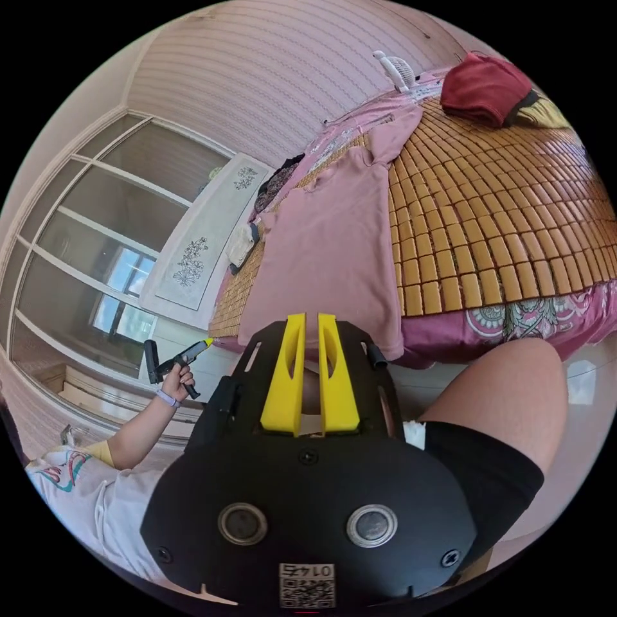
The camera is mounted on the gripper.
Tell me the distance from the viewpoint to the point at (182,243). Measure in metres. 1.101 m
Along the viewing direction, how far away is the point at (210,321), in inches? 45.2 in
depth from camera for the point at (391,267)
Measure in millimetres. 229 mm
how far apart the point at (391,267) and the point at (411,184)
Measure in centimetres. 18.7 cm
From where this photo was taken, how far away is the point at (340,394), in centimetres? 6.8 cm
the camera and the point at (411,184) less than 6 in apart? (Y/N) N
